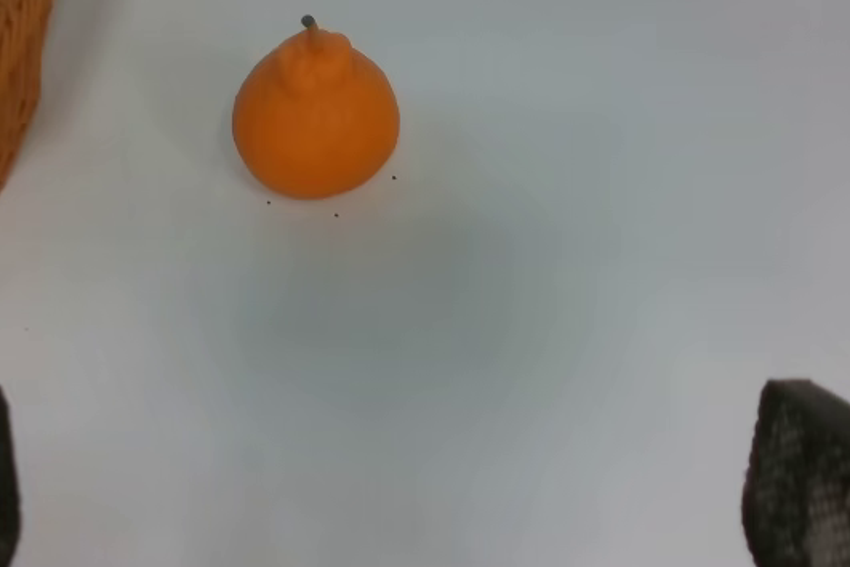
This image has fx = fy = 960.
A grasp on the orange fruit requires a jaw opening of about 3.2in.
